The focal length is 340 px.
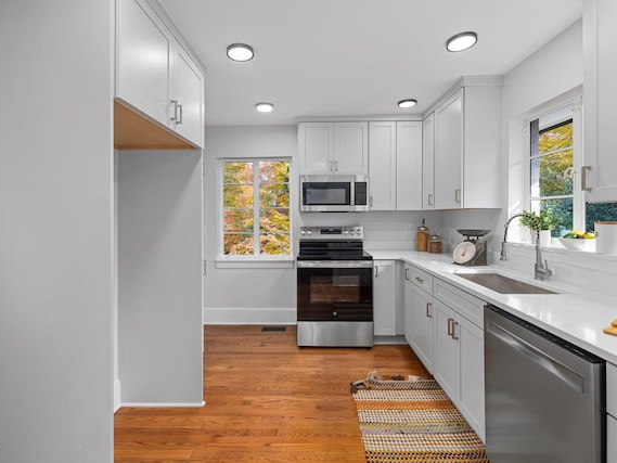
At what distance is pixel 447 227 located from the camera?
3781 millimetres

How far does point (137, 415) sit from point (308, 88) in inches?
106

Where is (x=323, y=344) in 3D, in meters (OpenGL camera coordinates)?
(0.15, -1.09, -3.33)

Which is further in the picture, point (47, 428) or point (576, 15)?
point (576, 15)

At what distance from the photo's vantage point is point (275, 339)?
11.6ft

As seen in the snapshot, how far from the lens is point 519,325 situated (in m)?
1.44

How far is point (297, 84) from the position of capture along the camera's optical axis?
279 centimetres

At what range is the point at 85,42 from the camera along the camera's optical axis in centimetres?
129

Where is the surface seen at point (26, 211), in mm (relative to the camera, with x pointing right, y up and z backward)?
(-1066, 74, -1288)

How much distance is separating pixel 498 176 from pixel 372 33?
155 cm

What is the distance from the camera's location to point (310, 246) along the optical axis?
3.80 meters

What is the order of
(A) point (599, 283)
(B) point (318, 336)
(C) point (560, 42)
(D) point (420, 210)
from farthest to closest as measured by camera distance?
(D) point (420, 210) > (B) point (318, 336) > (C) point (560, 42) > (A) point (599, 283)

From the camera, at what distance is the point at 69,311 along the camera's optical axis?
1.29 meters

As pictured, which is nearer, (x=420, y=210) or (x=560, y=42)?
(x=560, y=42)

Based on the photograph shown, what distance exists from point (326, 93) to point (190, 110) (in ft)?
4.42

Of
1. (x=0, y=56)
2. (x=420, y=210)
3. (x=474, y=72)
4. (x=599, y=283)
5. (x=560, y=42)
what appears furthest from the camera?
(x=420, y=210)

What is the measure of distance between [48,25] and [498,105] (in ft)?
9.52

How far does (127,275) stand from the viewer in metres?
2.25

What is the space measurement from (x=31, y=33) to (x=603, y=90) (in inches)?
88.7

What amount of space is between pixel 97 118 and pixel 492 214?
9.36ft

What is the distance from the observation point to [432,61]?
7.94ft

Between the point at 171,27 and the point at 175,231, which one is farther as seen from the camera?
the point at 175,231

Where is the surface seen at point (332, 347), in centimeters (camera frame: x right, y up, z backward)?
(23, -113, -334)
